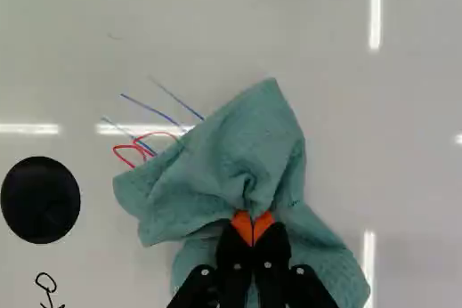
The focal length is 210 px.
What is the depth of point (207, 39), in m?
0.211
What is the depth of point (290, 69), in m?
0.211
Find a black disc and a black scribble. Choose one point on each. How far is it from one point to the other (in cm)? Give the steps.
Black disc: pixel (39, 200), depth: about 21.7 cm
Black scribble: pixel (51, 303), depth: about 22.1 cm
Offset across the image: about 11.0 cm
Depth offset = 22.1 - 21.7 = 0.4 cm
Total distance = sqrt(offset across the image^2 + depth offset^2) = sqrt(11.0^2 + 0.4^2) = 11.0 cm
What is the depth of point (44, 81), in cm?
21.5
